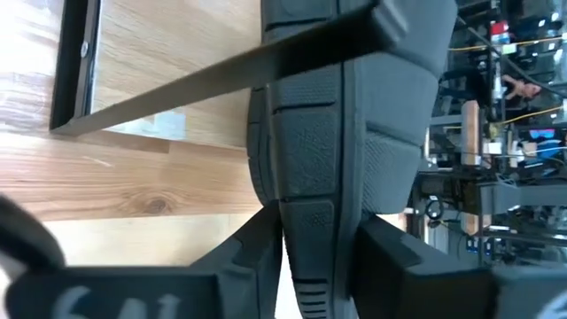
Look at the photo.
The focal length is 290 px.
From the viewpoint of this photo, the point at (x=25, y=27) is 0.15 m away.
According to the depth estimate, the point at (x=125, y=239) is 0.18 m from the camera.
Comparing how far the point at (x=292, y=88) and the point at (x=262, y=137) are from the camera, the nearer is the point at (x=292, y=88).
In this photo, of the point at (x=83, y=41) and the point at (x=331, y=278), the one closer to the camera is the point at (x=331, y=278).
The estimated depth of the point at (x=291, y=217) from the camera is 0.08 m.
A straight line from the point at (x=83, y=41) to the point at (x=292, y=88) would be 0.16 m long.
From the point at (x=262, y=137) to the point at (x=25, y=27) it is 0.14 m.
